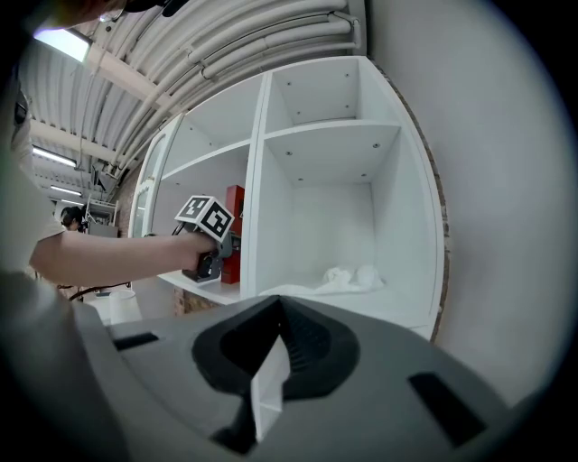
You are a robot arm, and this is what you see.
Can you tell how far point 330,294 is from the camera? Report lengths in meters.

0.211

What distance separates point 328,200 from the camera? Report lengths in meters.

0.418

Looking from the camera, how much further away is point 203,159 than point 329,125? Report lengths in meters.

0.096

